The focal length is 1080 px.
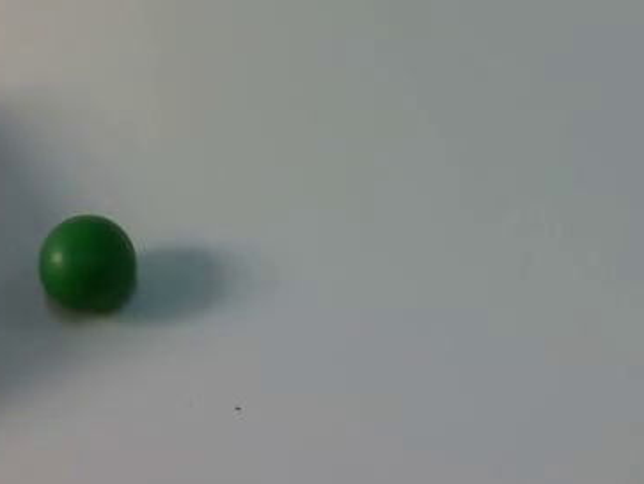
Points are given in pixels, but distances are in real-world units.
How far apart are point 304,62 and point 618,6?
0.172 meters

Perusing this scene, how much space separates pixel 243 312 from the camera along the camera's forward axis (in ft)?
1.591

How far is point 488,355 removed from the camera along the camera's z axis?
0.454 metres

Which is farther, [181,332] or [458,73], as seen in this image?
[458,73]

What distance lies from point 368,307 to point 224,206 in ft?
0.316

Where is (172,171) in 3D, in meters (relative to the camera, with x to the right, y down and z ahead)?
(-0.076, -0.036, 0.548)

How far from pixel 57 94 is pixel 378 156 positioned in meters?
0.189

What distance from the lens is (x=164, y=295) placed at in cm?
49.8

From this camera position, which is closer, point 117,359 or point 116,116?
point 117,359

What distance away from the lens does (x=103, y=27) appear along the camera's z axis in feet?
2.066

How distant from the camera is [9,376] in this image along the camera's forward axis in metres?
0.480

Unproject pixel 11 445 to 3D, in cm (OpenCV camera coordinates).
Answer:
(-13.0, 8.6, 45.6)

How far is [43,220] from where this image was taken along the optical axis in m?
0.537

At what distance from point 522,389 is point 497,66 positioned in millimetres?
197

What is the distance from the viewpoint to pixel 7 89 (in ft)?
1.984

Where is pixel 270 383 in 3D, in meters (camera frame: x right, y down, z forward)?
(-0.022, 0.060, 0.460)

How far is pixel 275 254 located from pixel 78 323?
0.312 feet

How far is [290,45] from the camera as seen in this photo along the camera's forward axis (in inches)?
23.59

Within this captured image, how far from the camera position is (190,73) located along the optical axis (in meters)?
0.595

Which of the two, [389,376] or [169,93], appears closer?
[389,376]

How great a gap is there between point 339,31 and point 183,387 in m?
0.237
